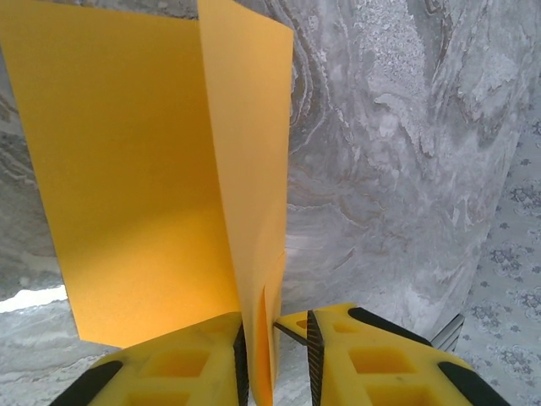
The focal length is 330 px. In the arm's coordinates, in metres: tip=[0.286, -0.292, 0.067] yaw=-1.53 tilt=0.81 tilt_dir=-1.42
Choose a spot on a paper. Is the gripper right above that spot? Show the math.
Paper: at (167, 228)
Spot straight below the gripper: (181, 262)
Offset right in the image ≈ -0.003 m
Offset up in the image ≈ 0.015 m
Image right, in the arm's axes = (cos(yaw), sin(yaw)) = (cos(-1.53), sin(-1.53)) = (0.041, -0.999)
Image up, in the arm's axes = (-sin(yaw), cos(yaw)) = (0.999, 0.041)
Move = offset right × image right + offset up × image up = -0.003 × (0.041, -0.999) + 0.015 × (0.999, 0.041) = (0.015, 0.004) m
Target = tip + move = (0.286, -0.292) + (0.015, 0.004) = (0.301, -0.288) m
Distance to move = √(0.015² + 0.004²) = 0.016 m
Lined up (within 0.02 m)? 0.016 < 0.02, so yes
